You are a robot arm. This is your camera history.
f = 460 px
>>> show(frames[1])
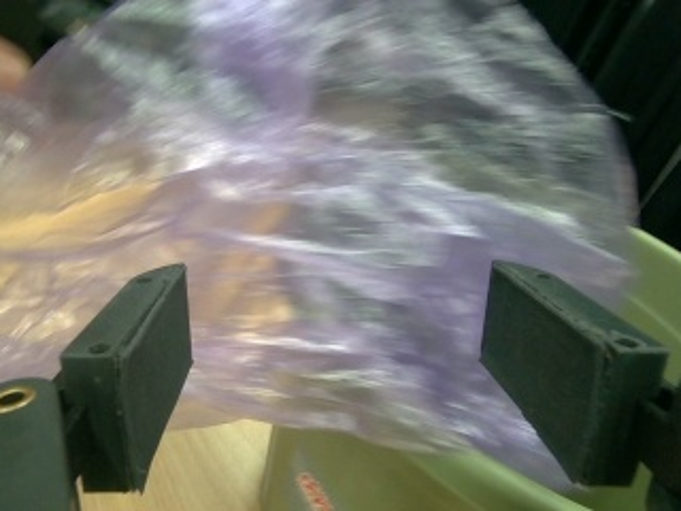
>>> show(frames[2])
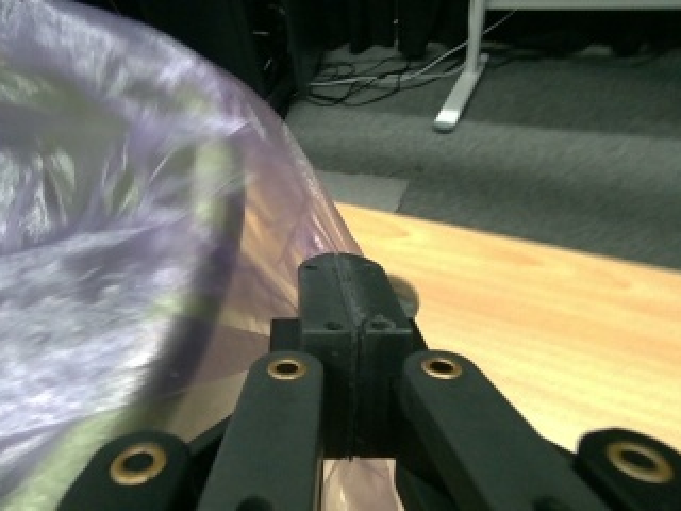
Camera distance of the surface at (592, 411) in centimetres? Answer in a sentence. It's 25.5 cm away.
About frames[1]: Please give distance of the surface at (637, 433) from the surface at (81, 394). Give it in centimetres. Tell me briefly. Roughly 8.3 cm in a straight line.
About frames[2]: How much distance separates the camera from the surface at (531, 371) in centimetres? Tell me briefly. Somewhere near 27.3 cm.
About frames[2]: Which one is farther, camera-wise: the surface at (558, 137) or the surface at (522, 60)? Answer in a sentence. The surface at (522, 60) is deeper.
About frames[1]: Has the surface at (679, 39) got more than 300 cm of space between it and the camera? No.
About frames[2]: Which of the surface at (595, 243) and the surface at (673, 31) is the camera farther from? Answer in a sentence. The surface at (673, 31), it's more distant.
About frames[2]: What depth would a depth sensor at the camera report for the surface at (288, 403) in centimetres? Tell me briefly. Roughly 6.2 cm from the viewpoint.
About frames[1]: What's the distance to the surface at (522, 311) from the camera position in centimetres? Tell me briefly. Approximately 9.3 cm.
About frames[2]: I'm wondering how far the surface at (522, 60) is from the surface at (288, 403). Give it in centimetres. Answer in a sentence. They're about 204.8 cm apart.
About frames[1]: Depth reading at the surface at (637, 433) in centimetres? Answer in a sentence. The camera is 7.4 cm from the surface at (637, 433).
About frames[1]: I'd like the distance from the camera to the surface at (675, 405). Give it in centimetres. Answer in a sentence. It's roughly 6.6 cm from the lens.
